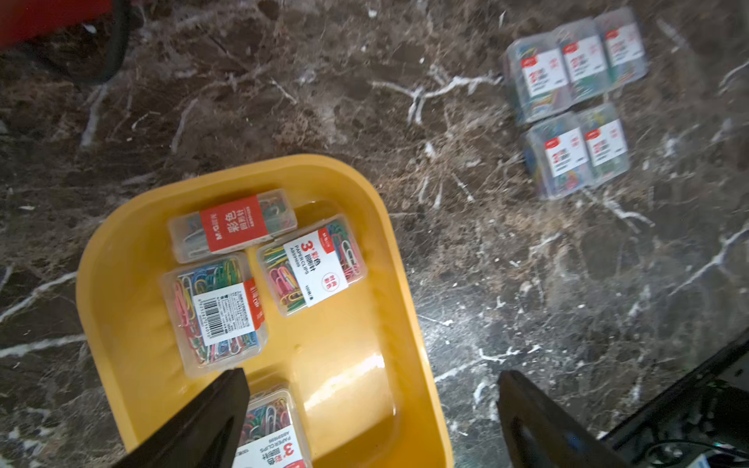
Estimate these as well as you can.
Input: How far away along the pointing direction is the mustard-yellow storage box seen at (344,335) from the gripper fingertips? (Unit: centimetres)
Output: 9.7
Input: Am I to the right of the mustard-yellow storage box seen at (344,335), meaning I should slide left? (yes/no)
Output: Yes.
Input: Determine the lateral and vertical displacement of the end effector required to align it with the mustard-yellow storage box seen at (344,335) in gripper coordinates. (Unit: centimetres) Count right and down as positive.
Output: (-2.2, 8.2)
